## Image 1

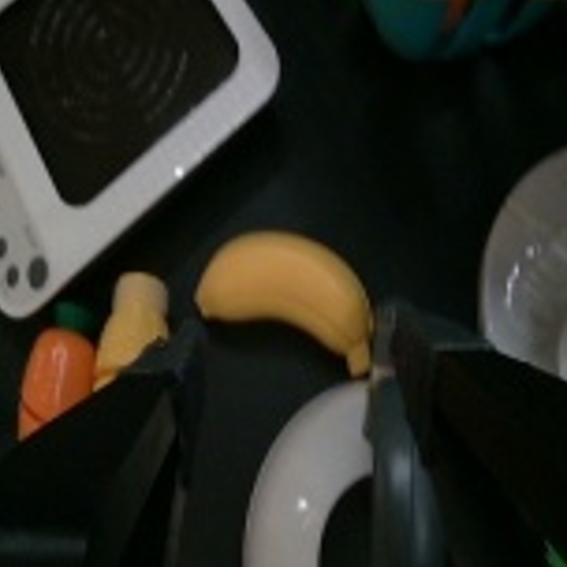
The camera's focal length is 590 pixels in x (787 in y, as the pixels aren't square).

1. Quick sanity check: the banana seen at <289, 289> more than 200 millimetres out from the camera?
yes
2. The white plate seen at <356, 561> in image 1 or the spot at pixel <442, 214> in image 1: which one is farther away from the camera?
As for the white plate seen at <356, 561> in image 1 and the spot at pixel <442, 214> in image 1, the farther away is the spot at pixel <442, 214> in image 1.
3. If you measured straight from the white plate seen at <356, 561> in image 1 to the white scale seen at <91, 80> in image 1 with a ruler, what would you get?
The segment joining the white plate seen at <356, 561> in image 1 and the white scale seen at <91, 80> in image 1 has a length of 234 millimetres.
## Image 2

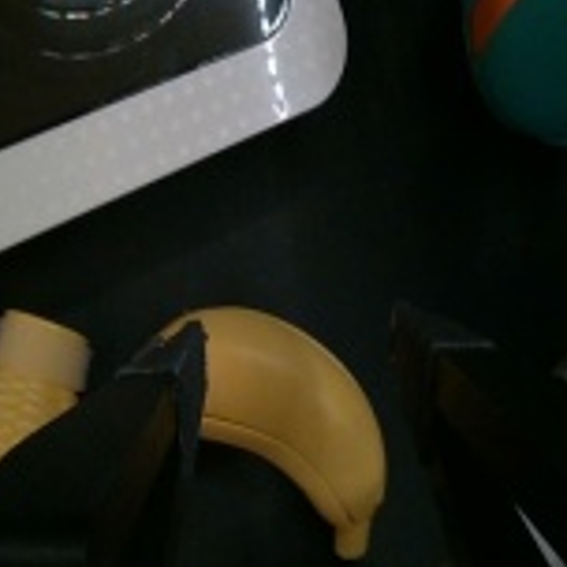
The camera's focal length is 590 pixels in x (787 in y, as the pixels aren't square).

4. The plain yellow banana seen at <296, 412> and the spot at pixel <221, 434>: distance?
The segment joining the plain yellow banana seen at <296, 412> and the spot at pixel <221, 434> has a length of 24 millimetres.
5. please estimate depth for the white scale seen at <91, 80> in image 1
The white scale seen at <91, 80> in image 1 appears at a camera distance of 319 millimetres.
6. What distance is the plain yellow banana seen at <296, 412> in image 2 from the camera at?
Looking through the camera, the plain yellow banana seen at <296, 412> in image 2 is about 187 millimetres away.
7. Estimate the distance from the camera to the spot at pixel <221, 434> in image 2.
The distance between the lens and the spot at pixel <221, 434> in image 2 is 185 millimetres.
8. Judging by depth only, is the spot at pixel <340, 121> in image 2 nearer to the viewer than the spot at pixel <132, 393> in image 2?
no
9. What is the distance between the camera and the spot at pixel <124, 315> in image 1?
The spot at pixel <124, 315> in image 1 is at a depth of 282 millimetres.
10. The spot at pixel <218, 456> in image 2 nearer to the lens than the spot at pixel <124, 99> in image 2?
no
